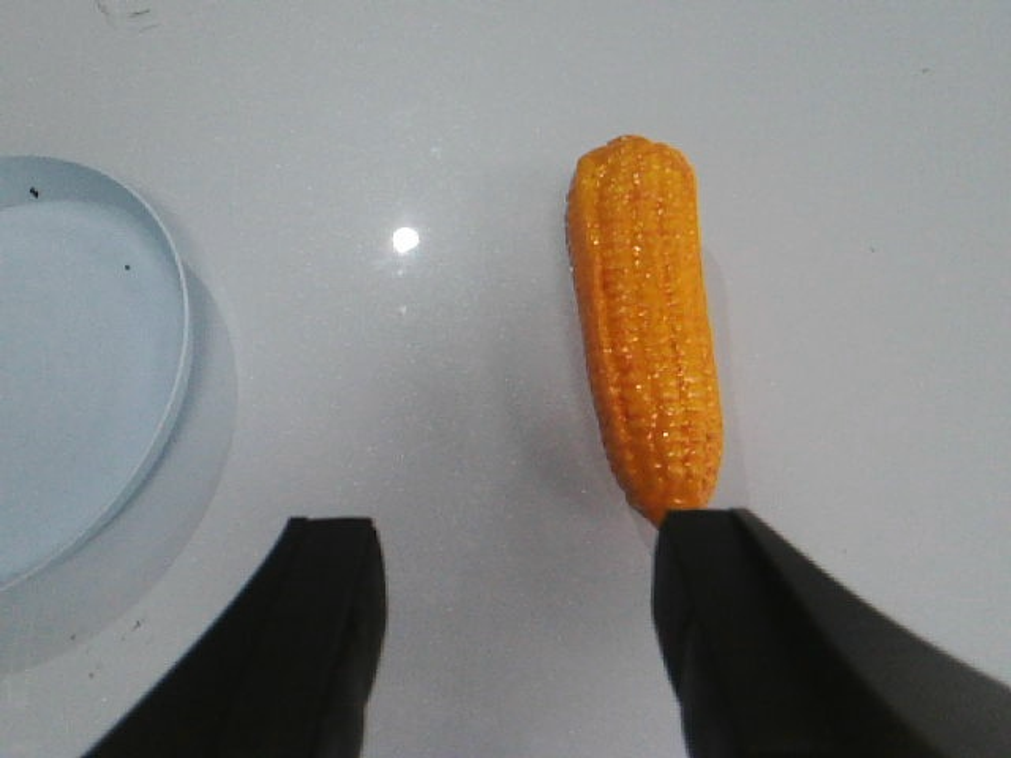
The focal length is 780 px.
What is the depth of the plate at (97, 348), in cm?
32.2
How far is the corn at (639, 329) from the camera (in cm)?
24.8
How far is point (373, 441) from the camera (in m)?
0.285
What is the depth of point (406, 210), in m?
0.318
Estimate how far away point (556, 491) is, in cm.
27.0
